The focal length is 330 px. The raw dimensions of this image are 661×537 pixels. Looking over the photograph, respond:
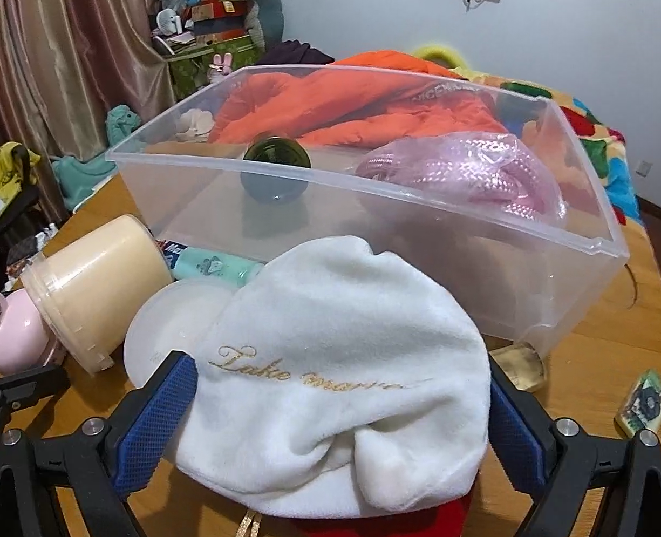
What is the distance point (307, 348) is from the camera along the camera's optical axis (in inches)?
3.65

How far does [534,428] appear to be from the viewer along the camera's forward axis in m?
0.063

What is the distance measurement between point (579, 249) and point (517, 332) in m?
0.059

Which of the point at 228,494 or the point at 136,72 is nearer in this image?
the point at 228,494

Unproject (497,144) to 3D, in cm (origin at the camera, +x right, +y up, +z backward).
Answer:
(5.9, 4.3, -10.2)

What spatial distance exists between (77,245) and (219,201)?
0.249ft

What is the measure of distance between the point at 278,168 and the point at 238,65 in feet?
5.639

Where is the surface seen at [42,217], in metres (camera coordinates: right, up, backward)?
(-1.402, 0.243, -1.162)

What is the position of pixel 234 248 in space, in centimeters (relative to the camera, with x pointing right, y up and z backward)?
(-5.0, 1.0, -17.1)

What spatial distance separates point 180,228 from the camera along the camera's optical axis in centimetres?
18.0

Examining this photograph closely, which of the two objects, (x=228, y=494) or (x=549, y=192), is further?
(x=549, y=192)

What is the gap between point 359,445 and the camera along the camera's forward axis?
0.075 meters

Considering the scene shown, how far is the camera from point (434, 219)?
10.7 centimetres

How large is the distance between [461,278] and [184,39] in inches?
76.78

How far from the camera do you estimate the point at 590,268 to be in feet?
0.297

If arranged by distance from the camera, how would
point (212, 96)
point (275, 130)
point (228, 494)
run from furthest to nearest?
point (275, 130)
point (212, 96)
point (228, 494)

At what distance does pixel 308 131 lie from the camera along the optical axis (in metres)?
0.266

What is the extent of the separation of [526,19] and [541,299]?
5.558ft

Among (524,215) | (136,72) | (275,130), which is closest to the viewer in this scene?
(524,215)

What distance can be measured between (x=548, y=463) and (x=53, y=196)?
1.839 meters

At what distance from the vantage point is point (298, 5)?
1384mm

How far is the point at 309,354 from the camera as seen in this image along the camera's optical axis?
0.092 m

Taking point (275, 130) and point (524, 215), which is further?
point (275, 130)
